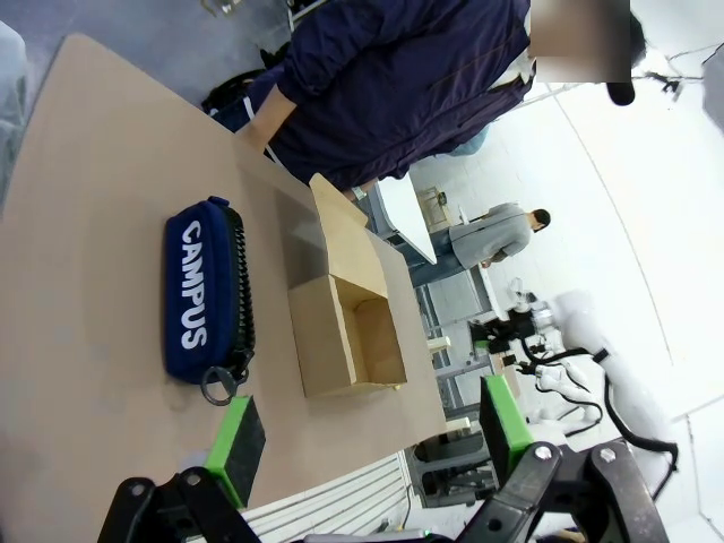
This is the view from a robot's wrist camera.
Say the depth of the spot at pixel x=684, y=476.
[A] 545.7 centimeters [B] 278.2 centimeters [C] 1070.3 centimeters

B

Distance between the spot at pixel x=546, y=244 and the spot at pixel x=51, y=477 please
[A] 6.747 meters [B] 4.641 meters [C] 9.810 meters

B

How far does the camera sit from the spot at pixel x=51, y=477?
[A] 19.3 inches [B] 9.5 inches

B

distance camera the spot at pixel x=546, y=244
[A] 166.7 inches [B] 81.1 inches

A

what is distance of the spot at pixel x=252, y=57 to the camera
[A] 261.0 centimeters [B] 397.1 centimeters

A

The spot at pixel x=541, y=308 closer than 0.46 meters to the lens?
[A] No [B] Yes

A

